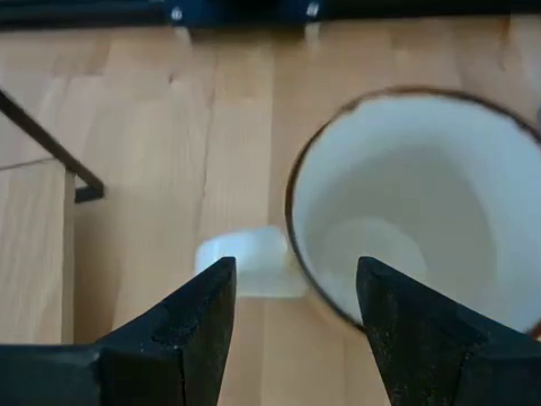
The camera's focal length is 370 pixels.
Which way, right or left, would I slide the gripper in a photo edit to move it away from the cream mug at (472,195)?
Answer:
Left
In image pixels, stepping by dx = x of the handle at (266,264) minus x of the cream mug at (472,195) moves you which way, right or left?
Answer:
Left
If you spun the picture half a turn, which of the handle at (266,264) or the cream mug at (472,195) would sit lower in the frame?
Answer:
The cream mug
